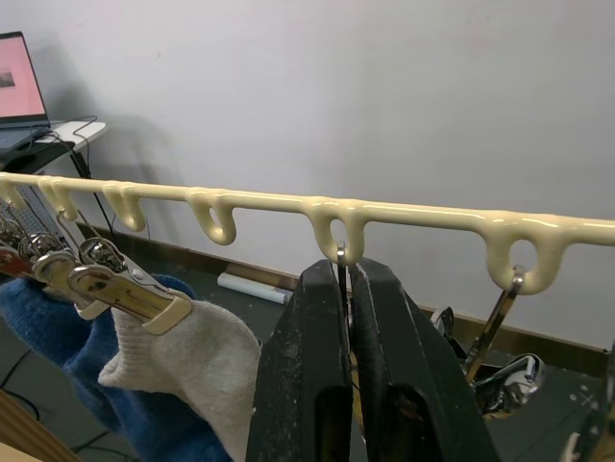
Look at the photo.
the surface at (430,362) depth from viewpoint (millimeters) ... 64
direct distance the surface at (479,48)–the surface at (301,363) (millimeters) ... 761
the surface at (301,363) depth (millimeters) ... 64
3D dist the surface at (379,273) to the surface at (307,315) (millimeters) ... 21
